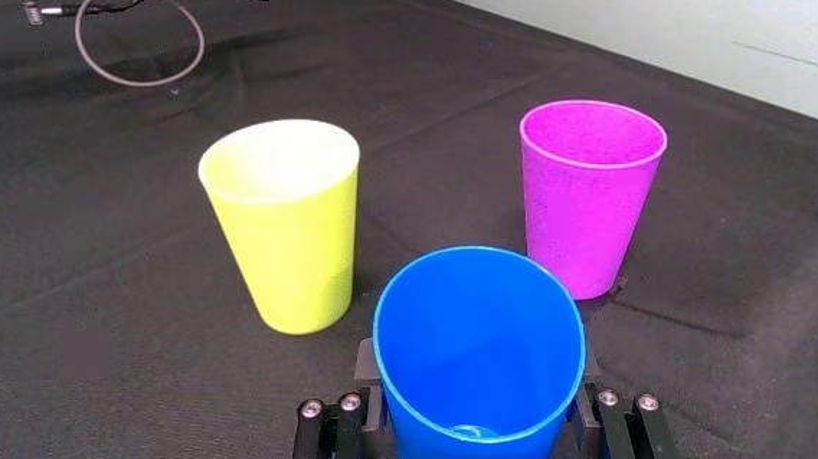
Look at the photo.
What would the yellow-green cup at (281,220) measure tip to tip, in centimetres? Return JSON.
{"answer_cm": 9.4}
Wider than 13 cm? I mean the yellow-green cup at (281,220). Return JSON.
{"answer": false}
Which is closer to the camera if you compare the purple cup at (592,190) and the blue cup at (478,364)? Return JSON.
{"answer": "blue cup"}
